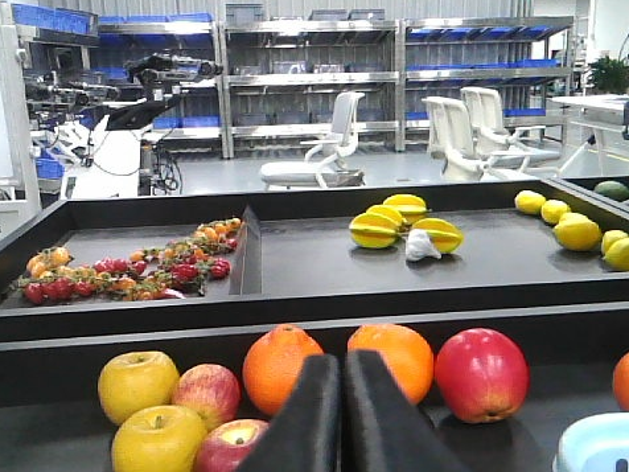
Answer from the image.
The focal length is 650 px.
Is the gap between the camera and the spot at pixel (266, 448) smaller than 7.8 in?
Yes.
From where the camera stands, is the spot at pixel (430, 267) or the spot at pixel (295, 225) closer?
spot at pixel (430, 267)
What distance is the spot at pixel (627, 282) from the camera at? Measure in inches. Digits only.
35.1
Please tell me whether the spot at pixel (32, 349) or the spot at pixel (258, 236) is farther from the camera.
spot at pixel (258, 236)
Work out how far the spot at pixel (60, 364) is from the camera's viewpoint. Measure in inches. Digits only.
29.4
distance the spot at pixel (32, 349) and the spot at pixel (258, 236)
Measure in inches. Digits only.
27.0
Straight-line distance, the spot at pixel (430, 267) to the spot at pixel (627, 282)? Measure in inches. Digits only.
14.1
